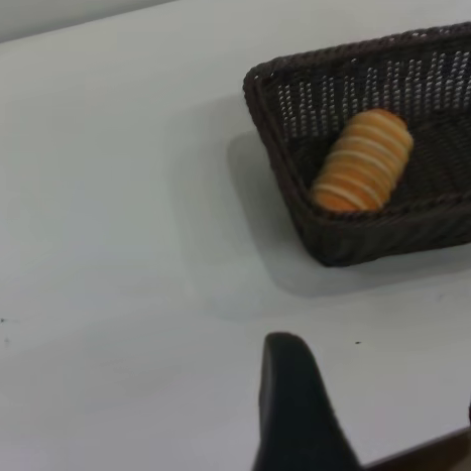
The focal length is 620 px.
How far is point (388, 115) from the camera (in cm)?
55.9
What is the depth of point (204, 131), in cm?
63.9
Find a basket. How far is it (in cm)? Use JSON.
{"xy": [415, 73], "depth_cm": 58.5}
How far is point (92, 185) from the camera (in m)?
0.61
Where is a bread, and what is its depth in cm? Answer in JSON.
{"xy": [367, 158], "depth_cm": 52.9}
